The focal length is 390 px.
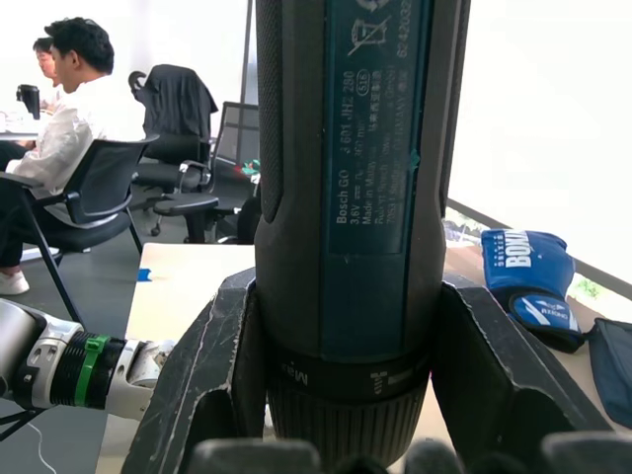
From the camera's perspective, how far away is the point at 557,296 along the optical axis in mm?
628

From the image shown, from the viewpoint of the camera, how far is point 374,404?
2.96 inches

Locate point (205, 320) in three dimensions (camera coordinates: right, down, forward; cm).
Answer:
(-2.0, 1.5, 6.9)

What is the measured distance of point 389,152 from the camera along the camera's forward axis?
61 millimetres

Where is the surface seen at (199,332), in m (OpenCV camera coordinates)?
(-0.021, 0.017, 0.066)

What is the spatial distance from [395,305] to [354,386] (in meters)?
0.018

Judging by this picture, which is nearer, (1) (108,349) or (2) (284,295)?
(2) (284,295)

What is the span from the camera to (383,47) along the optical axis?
57mm

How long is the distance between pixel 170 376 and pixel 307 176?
0.125ft

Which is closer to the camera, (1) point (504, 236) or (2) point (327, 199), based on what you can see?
(2) point (327, 199)

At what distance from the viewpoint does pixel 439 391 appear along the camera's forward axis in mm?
80

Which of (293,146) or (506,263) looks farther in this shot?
(506,263)

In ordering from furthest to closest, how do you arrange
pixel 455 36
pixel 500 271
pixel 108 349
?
pixel 500 271, pixel 108 349, pixel 455 36

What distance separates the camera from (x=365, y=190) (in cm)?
6.2

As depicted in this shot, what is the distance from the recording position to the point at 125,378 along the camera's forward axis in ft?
0.955

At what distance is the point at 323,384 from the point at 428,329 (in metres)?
0.023

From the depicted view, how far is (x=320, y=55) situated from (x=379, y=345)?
1.94 inches

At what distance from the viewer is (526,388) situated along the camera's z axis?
5.6 cm

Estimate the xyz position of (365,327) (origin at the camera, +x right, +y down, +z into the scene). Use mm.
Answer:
(8, 16, 69)

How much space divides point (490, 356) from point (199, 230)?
4.522ft

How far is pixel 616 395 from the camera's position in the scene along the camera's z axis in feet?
1.502

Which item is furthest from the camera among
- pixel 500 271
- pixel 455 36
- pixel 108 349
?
pixel 500 271
